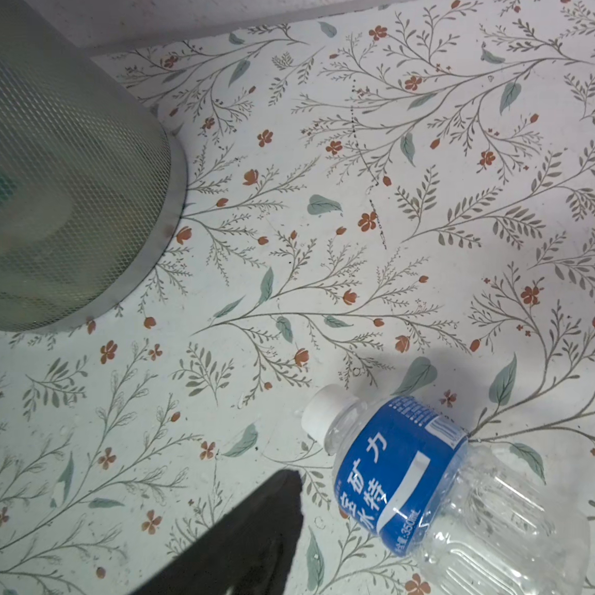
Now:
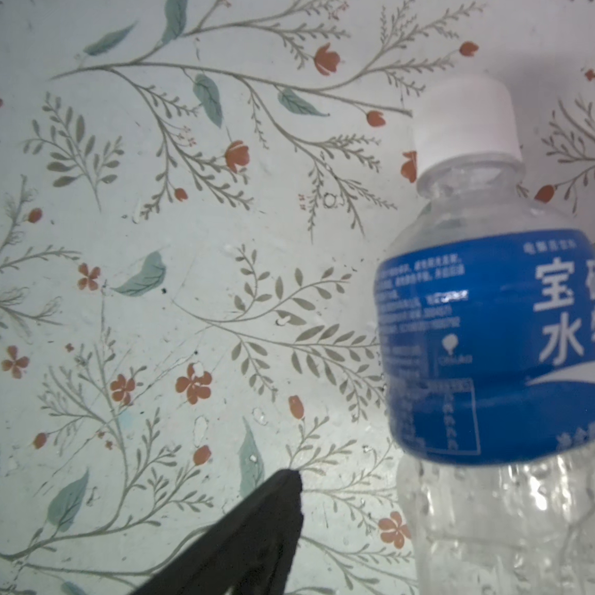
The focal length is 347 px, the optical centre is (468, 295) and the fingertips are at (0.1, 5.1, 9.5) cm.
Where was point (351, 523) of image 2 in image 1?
[386, 591]
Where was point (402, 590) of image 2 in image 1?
out of view
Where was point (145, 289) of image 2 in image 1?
[244, 449]
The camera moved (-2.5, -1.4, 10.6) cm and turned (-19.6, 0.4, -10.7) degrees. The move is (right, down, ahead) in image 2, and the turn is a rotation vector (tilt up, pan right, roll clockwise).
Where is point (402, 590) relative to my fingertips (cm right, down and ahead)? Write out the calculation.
In image 1: out of view, so can't triangulate
Depth ~ 14.4 cm
Right of the camera ~ -2.7 cm
Down from the camera ~ 11.4 cm
Offset = (right, down, depth) - fingertips = (-2.7, 11.4, 14.4) - (0.1, 5.1, 9.5) = (-2.8, 6.3, 4.9) cm
Is that point where the fingertips would close? no
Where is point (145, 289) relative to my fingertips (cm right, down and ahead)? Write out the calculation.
In image 1: (244, 449)
Lens distortion: small
With the camera's turn undone = (244, 449) rotated by (19.6, -0.4, 10.7) degrees = (243, 282)
Disparity in x = 243 - 145 = 98 px
Pixels from centre = 243 - 468 = -225 px
Depth = (focal length * move right - pixels from centre * move ahead) / disparity = (347 * (-2.5) - (-225) * 10.6) / 98 = (-867.5 - (-2385)) / 98 = 1517.5 / 98 = 15.5 cm
Right of the camera = (x - centre x) * depth / focal length = (145 - 468) * 15.5 / 347 = -14.4 cm
Down from the camera = (y - centre y) * depth / focal length = (289 - 295) * 15.5 / 347 = -0.3 cm
Offset = (right, down, depth) - fingertips = (-14.4, -0.3, 15.5) - (0.1, 5.1, 9.5) = (-14.5, -5.4, 6.0) cm
Is that point where the fingertips would close? no
